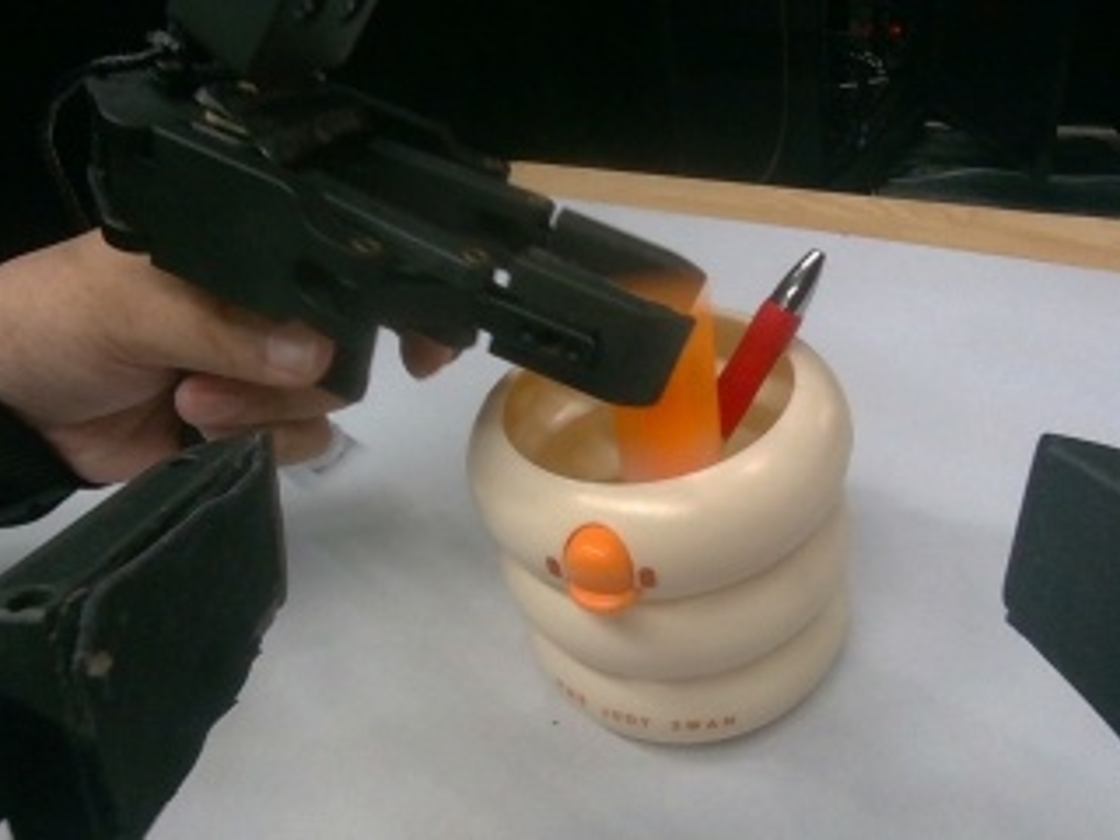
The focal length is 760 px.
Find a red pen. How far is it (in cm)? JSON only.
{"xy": [782, 313], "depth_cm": 19.2}
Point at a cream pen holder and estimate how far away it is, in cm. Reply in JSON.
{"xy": [687, 621], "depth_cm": 18.3}
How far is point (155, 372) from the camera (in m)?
0.193
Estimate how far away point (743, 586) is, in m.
0.182
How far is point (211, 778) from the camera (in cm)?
24.8
